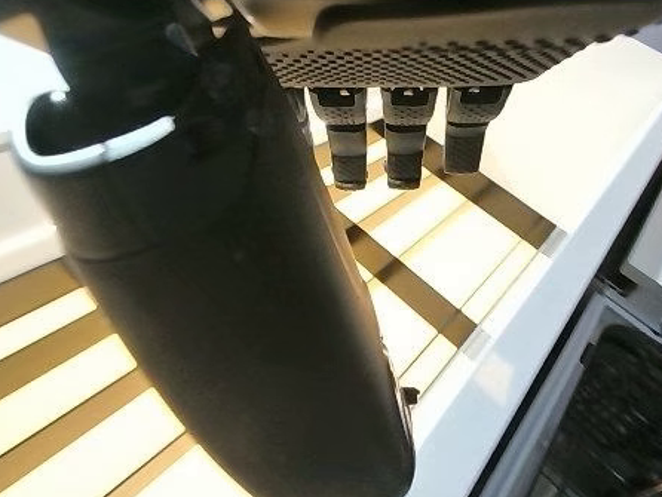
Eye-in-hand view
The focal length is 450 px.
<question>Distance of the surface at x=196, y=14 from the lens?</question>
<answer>~5.5 cm</answer>
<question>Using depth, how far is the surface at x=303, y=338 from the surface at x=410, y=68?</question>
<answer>~5.5 cm</answer>
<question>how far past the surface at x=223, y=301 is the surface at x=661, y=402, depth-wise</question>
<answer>~40.3 cm</answer>
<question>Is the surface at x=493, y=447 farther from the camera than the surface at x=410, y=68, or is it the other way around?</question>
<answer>the surface at x=493, y=447</answer>
